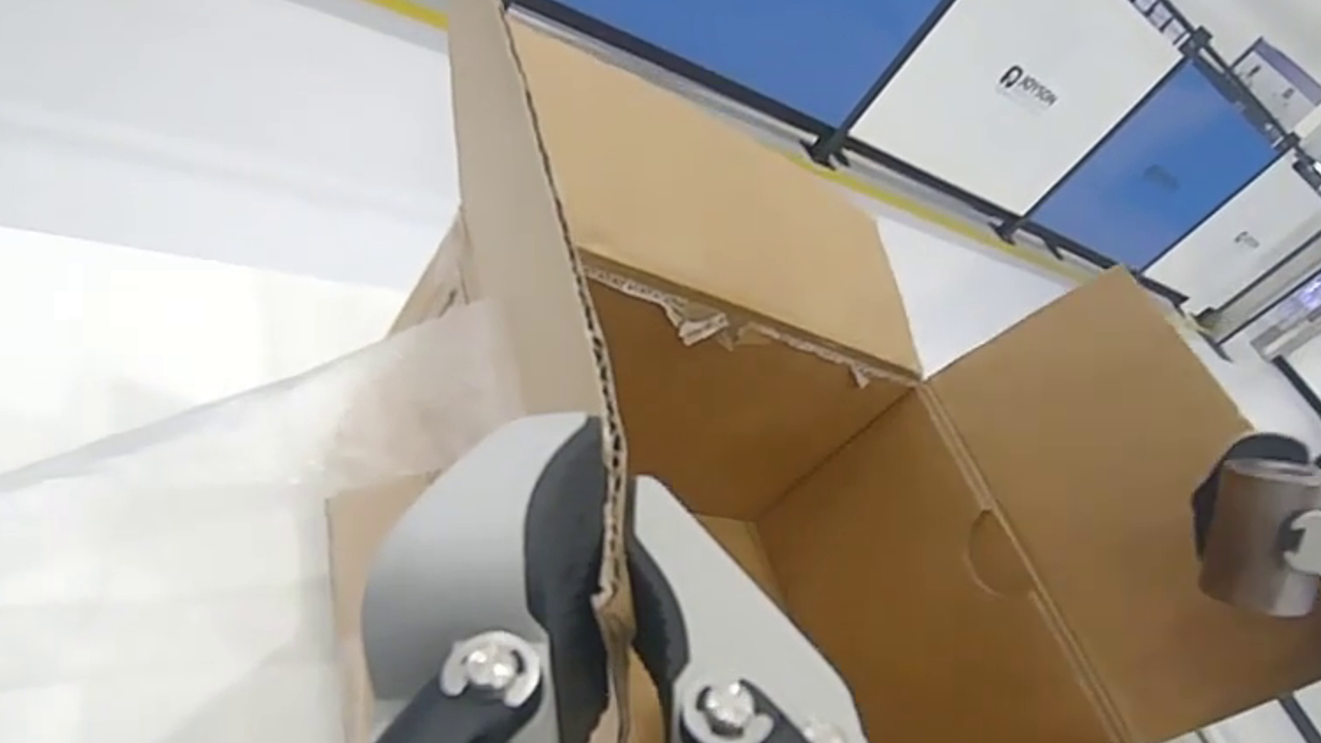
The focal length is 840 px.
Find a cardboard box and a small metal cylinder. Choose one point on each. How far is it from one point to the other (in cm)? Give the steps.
Cardboard box: at (975, 536), depth ≈ 45.2 cm
Small metal cylinder: at (1248, 555), depth ≈ 30.0 cm
Offset in the image plane ≈ 3.6 cm
Depth offset = 45.2 − 30.0 = 15.2 cm
Straight-line distance = √(offset in the image plane² + depth offset²) = √(3.6² + 15.2²) = 15.6 cm
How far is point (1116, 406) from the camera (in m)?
0.411
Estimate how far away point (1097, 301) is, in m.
0.431
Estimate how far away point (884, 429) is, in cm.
50.9
